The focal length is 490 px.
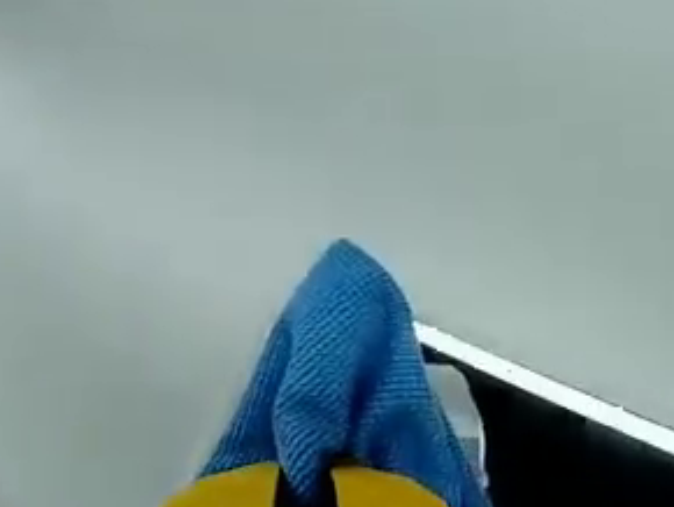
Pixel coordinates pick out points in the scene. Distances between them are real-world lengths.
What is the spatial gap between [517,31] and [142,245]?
0.163 m

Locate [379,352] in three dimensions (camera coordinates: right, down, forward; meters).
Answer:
(0.010, 0.022, 0.106)

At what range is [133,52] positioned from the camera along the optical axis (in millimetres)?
191

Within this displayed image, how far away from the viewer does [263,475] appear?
9.4cm

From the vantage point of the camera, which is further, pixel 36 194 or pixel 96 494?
pixel 36 194

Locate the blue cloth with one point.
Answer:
(342, 368)

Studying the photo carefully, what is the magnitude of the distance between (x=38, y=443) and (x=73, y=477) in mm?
20

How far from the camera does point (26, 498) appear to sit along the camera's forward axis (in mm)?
141

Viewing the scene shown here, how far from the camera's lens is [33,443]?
14.7cm

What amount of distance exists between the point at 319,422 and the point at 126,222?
11.0 cm

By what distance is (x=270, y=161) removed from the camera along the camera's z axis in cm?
16.5

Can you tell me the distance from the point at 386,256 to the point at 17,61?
21.8 centimetres

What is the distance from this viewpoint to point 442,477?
0.348 feet

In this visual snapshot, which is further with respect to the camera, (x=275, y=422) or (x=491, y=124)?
(x=491, y=124)

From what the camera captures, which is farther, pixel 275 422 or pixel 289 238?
pixel 289 238

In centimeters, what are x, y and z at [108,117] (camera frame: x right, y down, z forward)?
(-9.4, -5.7, 18.2)

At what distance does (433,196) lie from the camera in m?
0.153

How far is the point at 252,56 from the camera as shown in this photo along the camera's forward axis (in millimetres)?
179
